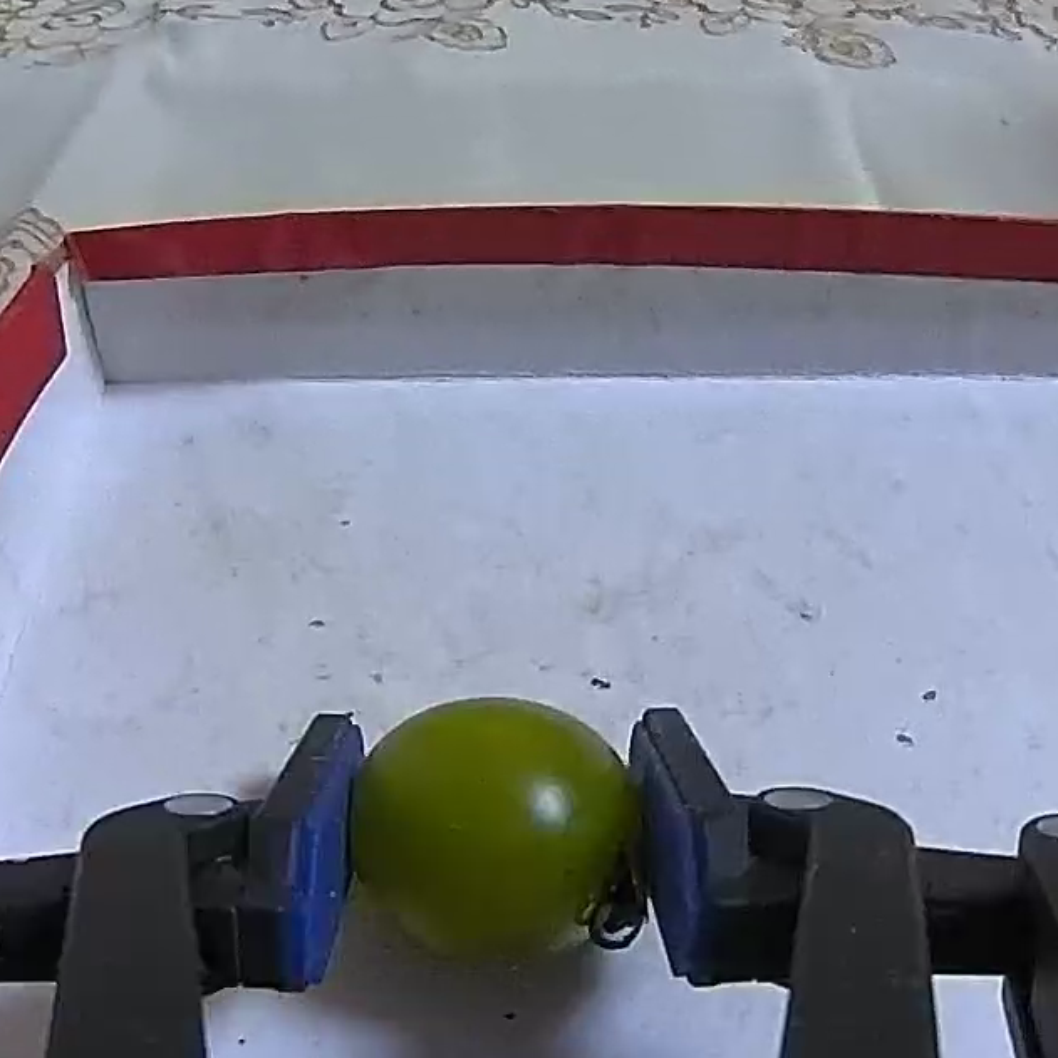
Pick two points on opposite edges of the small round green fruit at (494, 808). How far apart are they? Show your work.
Real span: about 2.9 cm
Edge pixels: (490, 697), (500, 959)
Span in the image = sqrt((500 - 490)^2 + (959 - 697)^2) = 262 px
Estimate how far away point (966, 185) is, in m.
0.300
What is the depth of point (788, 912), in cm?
9.8
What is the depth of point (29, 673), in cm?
18.4
